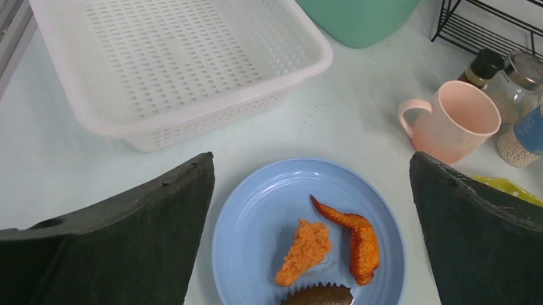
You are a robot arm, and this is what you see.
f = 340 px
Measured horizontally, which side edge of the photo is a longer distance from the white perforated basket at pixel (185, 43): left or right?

Right

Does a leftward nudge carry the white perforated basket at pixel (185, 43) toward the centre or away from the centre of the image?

Away from the centre

